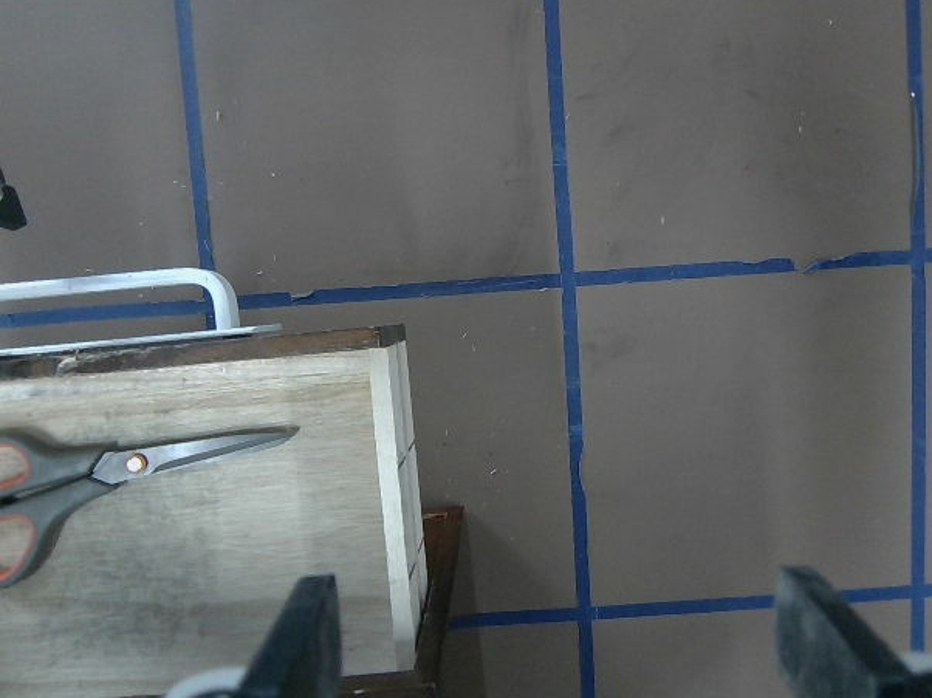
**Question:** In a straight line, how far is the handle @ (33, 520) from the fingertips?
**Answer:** 32.9 centimetres.

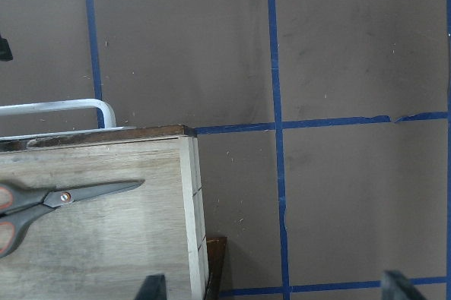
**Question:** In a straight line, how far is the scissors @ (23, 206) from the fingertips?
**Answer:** 31.9 centimetres.

